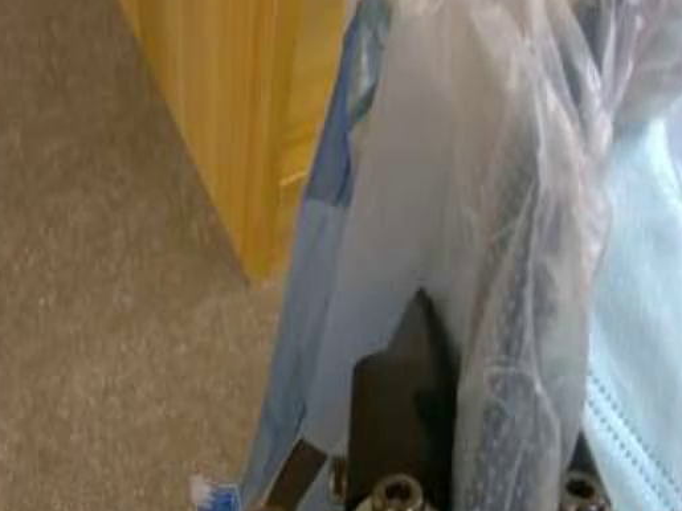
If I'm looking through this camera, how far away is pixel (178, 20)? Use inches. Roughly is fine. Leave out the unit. 19
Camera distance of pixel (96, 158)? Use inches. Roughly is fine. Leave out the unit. 21
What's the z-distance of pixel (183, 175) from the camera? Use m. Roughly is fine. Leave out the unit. 0.55
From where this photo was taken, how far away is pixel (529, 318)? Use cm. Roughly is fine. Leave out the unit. 10
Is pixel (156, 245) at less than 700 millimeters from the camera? yes
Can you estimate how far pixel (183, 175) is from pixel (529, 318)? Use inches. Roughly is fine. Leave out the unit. 19
